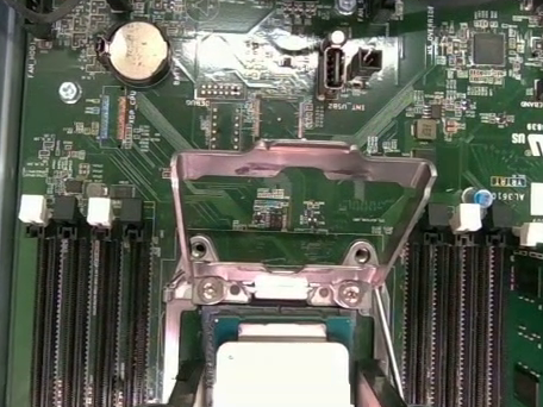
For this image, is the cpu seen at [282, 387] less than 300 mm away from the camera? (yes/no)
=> Yes
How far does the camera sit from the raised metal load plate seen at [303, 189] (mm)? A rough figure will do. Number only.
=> 164
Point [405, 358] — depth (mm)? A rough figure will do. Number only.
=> 165
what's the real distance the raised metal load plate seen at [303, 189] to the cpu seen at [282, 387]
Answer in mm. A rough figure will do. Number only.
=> 64
